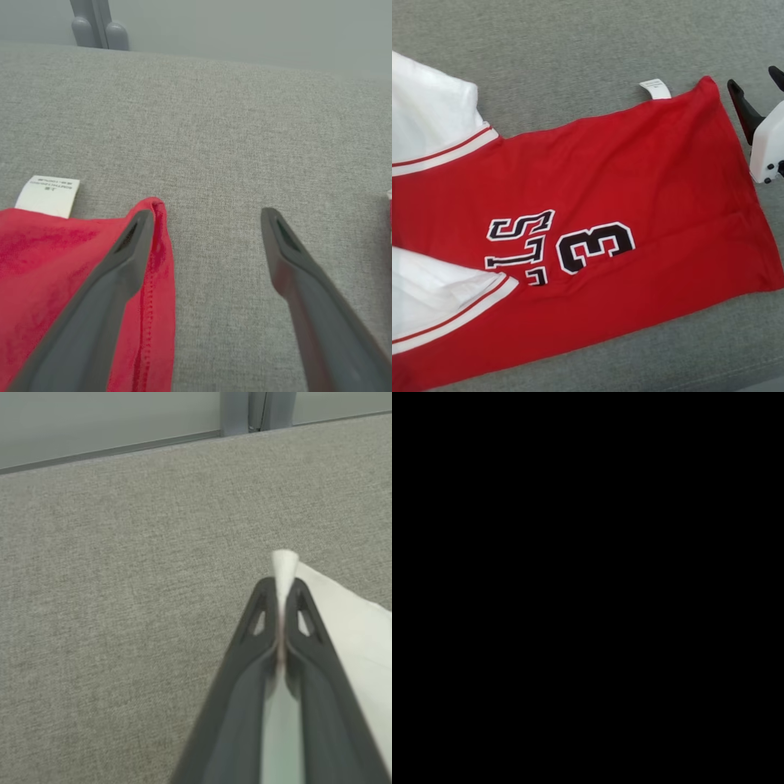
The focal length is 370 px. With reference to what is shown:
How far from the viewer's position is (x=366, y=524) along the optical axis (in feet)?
0.63

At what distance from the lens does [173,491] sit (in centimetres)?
21.2

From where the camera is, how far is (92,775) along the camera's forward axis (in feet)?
0.51

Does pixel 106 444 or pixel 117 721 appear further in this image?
pixel 106 444

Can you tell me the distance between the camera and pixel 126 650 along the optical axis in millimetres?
172

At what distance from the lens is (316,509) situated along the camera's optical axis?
19.9cm

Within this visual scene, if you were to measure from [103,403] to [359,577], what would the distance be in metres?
0.44

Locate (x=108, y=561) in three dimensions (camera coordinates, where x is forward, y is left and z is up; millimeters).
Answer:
(192, 42, 13)

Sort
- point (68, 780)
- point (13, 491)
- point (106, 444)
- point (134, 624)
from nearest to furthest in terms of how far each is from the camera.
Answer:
1. point (68, 780)
2. point (134, 624)
3. point (13, 491)
4. point (106, 444)

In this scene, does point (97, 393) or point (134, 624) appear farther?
point (97, 393)

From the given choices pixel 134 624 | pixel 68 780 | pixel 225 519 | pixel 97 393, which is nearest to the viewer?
pixel 68 780

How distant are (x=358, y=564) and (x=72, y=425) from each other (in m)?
0.47

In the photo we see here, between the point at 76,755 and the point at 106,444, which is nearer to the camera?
the point at 76,755

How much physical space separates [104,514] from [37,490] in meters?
0.04

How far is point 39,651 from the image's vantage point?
17.5cm

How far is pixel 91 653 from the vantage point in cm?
17.3

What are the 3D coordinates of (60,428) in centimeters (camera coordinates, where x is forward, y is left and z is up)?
(51.7, 17.9, 21.5)

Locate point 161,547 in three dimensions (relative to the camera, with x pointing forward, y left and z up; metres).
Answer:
(0.194, 0.017, 0.021)

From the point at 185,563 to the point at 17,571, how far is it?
0.08 meters

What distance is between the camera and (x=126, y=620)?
0.18 m

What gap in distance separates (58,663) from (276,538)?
11.8 centimetres

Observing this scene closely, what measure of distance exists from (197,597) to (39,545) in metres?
0.08

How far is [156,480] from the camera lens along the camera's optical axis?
218 millimetres
